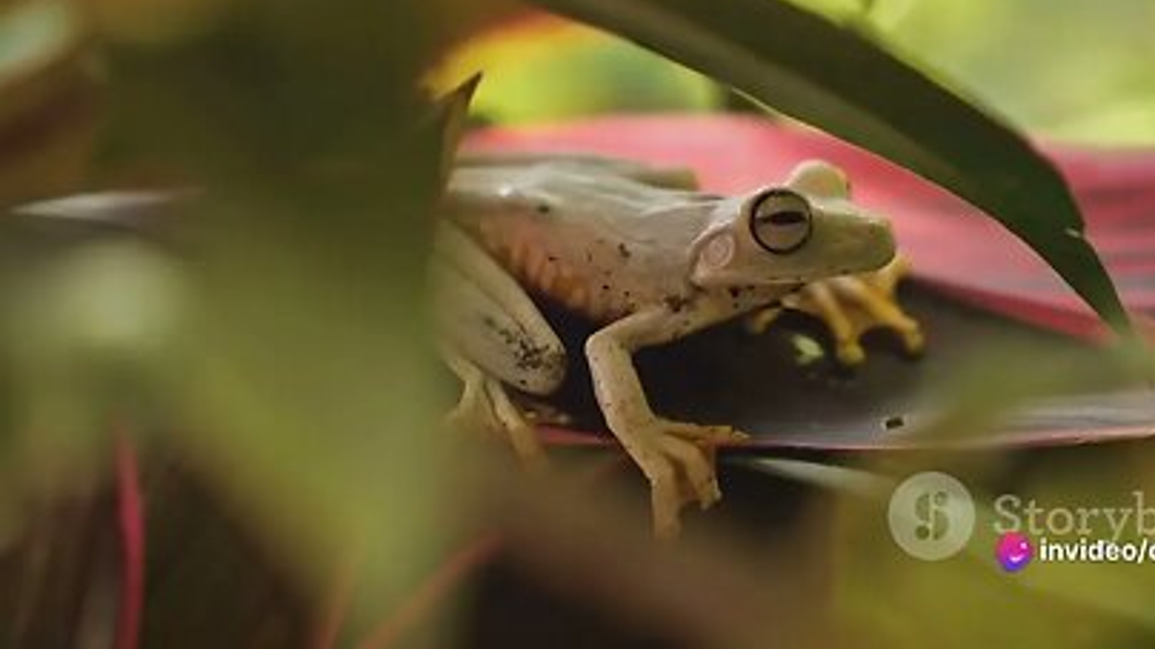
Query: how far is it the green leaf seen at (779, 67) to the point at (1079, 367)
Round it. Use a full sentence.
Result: The segment joining the green leaf seen at (779, 67) and the point at (1079, 367) has a length of 2 inches.
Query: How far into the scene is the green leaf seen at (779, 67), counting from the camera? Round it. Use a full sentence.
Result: Judging by eye, the green leaf seen at (779, 67) is 11 inches from the camera.
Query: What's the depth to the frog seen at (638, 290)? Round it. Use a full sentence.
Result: From where the picture was taken, the frog seen at (638, 290) is about 12 inches away.
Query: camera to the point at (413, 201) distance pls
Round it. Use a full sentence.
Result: The image puts the point at (413, 201) at a depth of 11 inches.
